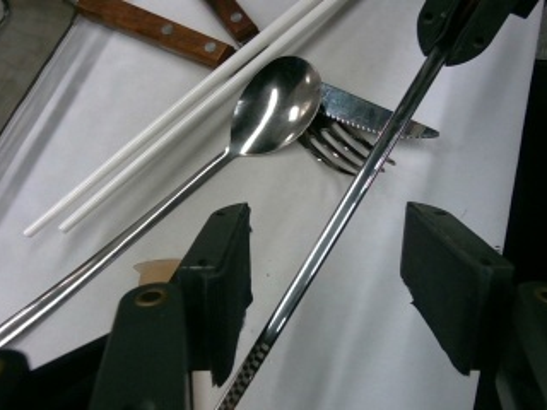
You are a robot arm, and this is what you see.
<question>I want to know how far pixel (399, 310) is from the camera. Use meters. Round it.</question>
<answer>0.15</answer>
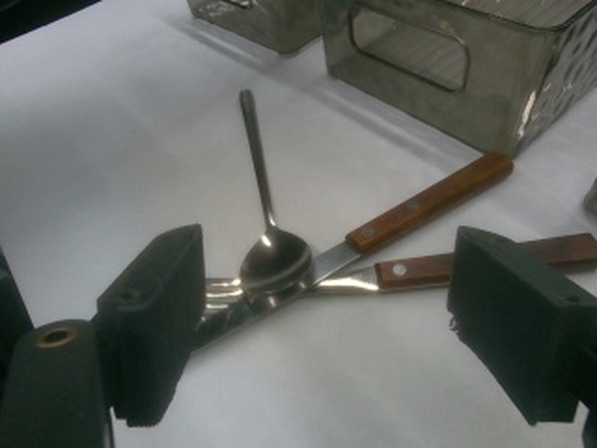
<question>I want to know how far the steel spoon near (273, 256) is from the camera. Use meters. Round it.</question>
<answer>0.18</answer>
